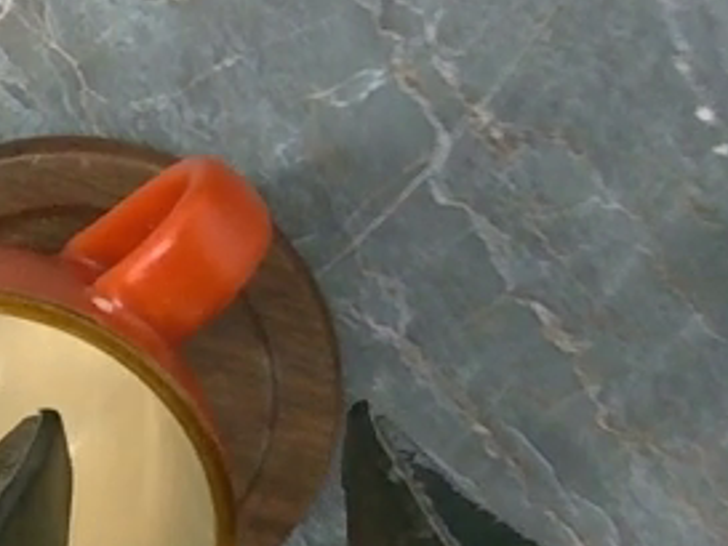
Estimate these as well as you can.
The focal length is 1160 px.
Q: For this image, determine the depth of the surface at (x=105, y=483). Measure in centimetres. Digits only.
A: 13.8
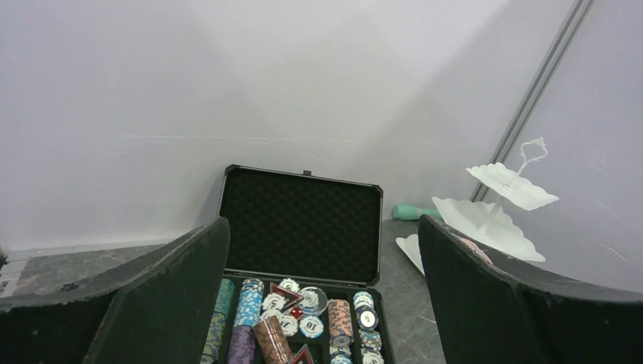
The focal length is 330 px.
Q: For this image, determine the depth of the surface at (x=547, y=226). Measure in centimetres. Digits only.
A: 86.4
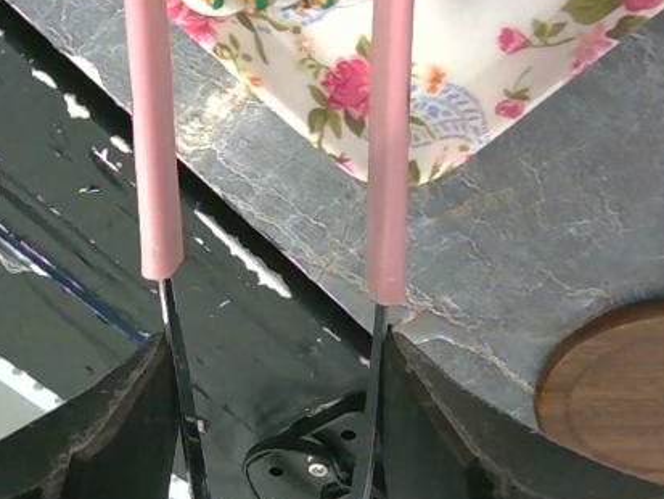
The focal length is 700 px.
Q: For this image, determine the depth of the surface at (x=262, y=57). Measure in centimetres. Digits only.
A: 18.7
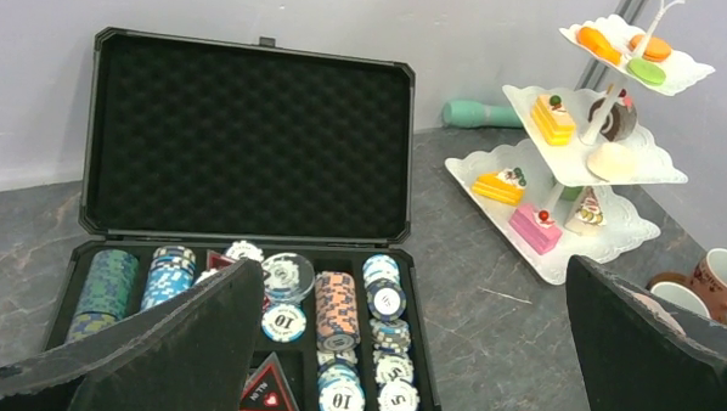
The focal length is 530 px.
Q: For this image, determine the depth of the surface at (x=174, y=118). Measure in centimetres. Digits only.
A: 57.2
